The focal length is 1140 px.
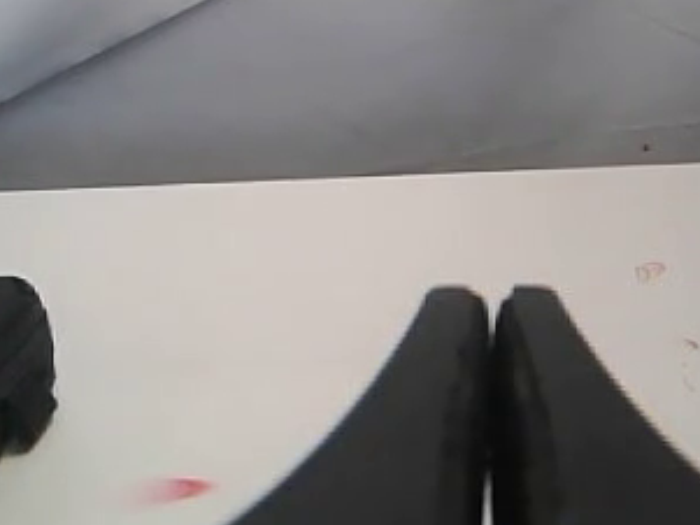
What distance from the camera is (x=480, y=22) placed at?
0.952 m

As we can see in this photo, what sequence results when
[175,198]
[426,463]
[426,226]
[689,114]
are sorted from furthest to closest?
[689,114], [175,198], [426,226], [426,463]

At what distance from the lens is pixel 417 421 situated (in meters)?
0.089

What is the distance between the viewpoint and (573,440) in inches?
3.36

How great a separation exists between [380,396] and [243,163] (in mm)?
974

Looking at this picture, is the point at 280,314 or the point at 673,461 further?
the point at 280,314

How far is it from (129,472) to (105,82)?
0.601 meters

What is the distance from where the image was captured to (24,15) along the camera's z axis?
100.6 centimetres

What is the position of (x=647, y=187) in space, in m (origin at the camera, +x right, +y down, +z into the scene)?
(0.178, -0.044, 0.673)

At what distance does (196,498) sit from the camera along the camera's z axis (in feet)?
1.573

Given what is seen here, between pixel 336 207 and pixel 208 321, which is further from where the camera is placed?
pixel 336 207

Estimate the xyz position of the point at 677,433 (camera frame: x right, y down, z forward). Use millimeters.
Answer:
(134, 70, 473)

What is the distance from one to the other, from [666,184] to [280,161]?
0.456m

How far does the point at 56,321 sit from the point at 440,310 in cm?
52.5

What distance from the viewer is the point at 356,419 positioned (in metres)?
0.091

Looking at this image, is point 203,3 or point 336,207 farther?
point 203,3

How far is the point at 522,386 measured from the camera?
0.312 ft

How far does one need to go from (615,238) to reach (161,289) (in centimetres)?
24.6

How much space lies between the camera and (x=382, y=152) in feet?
3.378

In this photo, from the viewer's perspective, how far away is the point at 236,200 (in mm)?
723

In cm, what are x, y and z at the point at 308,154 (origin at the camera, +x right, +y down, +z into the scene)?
(-3.8, -9.8, 104.3)

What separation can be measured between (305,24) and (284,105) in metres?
0.081

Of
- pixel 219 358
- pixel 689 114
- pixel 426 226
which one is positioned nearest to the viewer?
pixel 219 358
